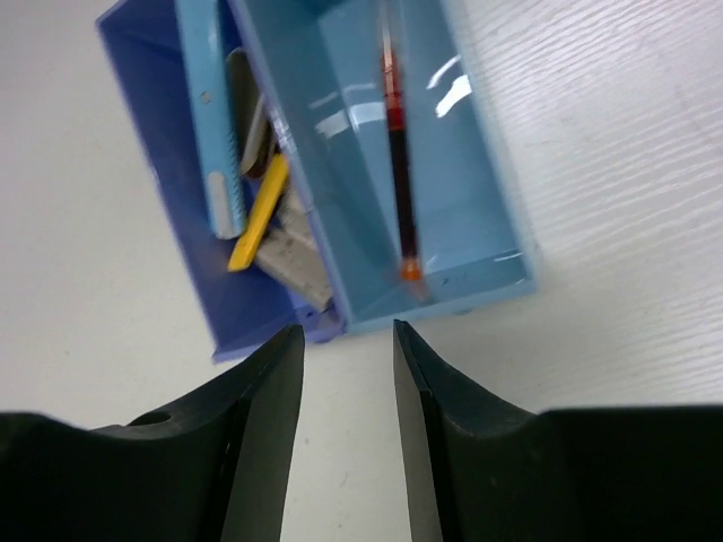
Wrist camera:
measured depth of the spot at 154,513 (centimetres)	5.2
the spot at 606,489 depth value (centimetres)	3.0
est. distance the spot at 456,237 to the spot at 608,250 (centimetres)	6.9
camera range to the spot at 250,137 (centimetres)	21.5
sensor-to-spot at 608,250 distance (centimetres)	20.1
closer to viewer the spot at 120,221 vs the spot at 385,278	spot at 385,278
